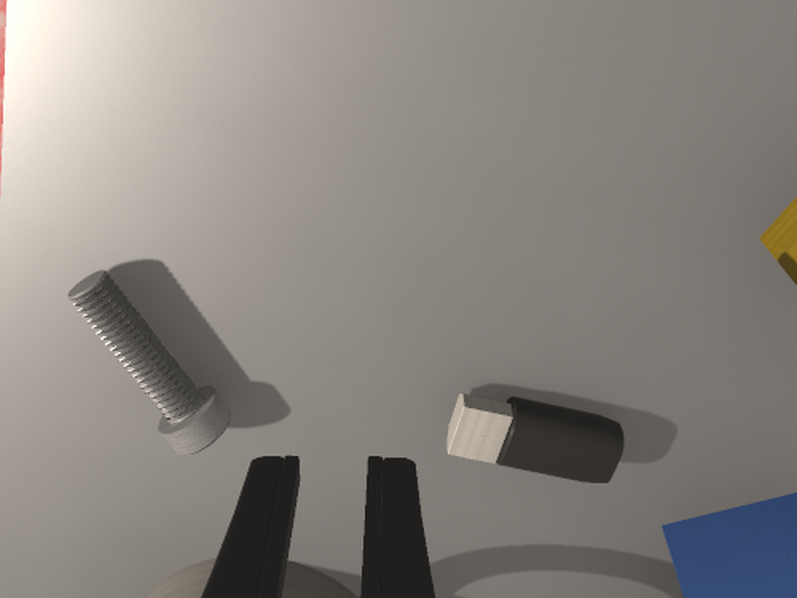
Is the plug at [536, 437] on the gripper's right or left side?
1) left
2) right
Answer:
2
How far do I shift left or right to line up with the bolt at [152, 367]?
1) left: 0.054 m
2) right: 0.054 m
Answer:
1
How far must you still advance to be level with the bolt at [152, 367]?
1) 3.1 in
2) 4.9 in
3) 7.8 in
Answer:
1
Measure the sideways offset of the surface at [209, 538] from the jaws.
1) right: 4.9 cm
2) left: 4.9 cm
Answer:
2
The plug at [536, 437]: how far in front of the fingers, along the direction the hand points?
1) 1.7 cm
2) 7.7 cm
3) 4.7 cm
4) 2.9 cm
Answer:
2
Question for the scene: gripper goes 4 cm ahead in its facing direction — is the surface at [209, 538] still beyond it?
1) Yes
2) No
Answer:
1
